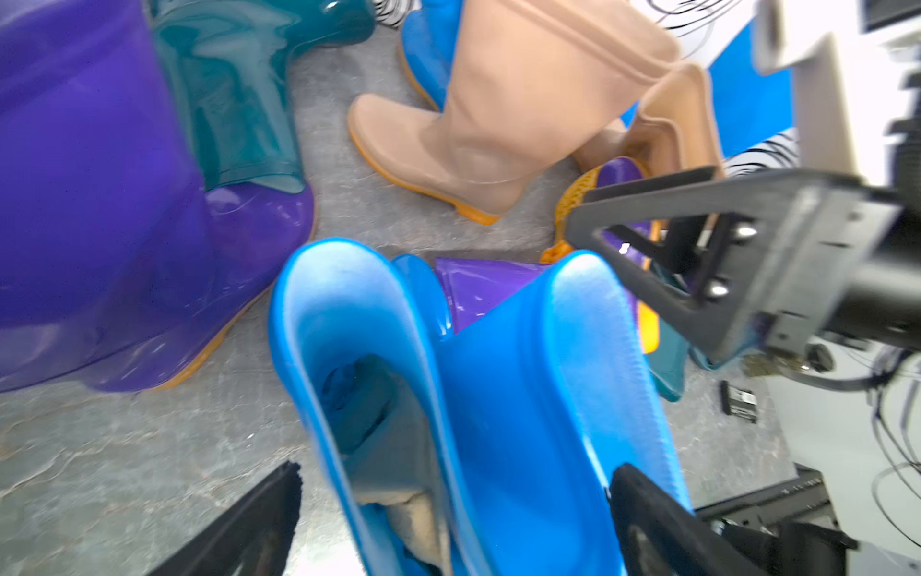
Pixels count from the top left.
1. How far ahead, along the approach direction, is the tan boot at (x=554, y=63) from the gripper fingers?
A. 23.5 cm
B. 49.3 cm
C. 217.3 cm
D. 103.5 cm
A.
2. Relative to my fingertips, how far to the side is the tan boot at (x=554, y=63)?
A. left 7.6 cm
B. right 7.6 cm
B.
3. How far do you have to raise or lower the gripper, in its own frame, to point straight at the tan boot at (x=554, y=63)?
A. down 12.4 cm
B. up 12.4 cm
B.
